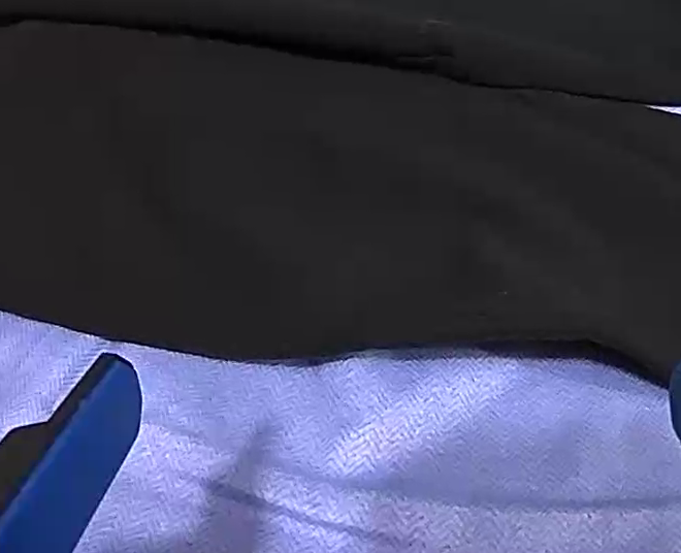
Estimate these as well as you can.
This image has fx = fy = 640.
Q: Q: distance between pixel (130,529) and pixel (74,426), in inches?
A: 3.2 inches.
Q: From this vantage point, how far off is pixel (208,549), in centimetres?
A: 15.7 centimetres.
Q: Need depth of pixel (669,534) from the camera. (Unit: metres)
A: 0.152 metres.
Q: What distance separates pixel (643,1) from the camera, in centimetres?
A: 32.3 centimetres.
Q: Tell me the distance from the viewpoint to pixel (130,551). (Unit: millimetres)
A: 154 millimetres.
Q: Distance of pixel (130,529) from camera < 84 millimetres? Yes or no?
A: No.
